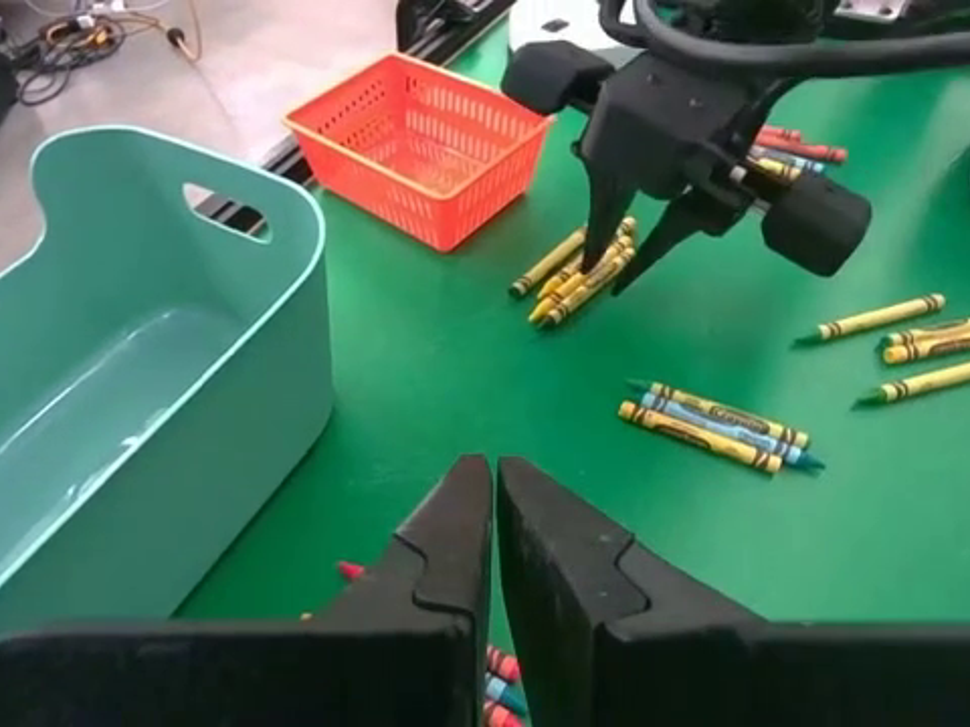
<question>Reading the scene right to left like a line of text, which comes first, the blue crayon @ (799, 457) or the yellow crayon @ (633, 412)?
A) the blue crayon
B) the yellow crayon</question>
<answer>A)</answer>
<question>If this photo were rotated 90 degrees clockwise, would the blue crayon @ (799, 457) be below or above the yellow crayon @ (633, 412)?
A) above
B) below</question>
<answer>B)</answer>
